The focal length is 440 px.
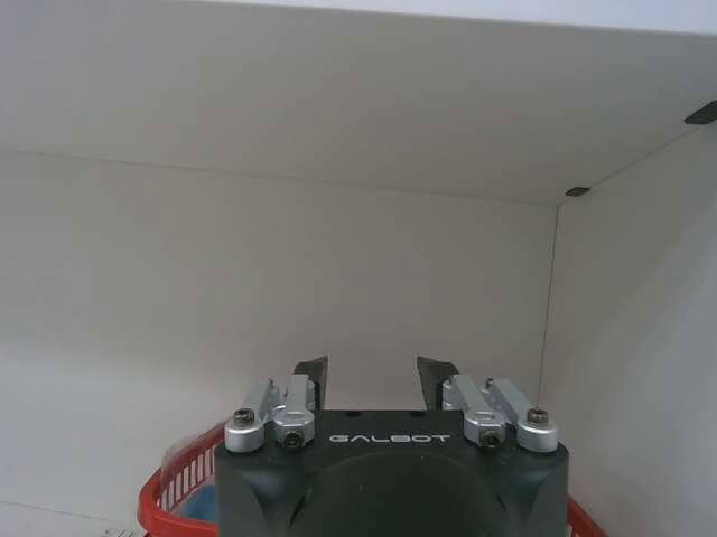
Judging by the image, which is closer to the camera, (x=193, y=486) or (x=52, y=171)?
(x=193, y=486)

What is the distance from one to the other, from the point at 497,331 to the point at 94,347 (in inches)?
14.73

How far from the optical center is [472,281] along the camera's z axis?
38.8cm

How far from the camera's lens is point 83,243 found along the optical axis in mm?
421

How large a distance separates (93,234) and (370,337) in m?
0.28

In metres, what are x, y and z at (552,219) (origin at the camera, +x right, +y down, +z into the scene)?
(0.174, -0.046, 0.381)

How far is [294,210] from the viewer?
40.5cm

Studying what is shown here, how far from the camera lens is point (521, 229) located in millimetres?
385

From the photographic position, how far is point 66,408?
1.364 ft

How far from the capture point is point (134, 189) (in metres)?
0.42

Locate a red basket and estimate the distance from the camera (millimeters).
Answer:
(169,492), 251 millimeters

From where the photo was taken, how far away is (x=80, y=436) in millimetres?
413

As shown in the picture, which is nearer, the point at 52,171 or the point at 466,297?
the point at 466,297

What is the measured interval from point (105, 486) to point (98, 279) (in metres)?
0.19

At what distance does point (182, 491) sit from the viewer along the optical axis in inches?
10.49

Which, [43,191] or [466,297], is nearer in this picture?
[466,297]

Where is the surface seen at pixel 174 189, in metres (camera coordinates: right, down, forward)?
(-0.169, -0.078, 0.415)

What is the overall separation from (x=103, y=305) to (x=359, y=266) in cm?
24.6
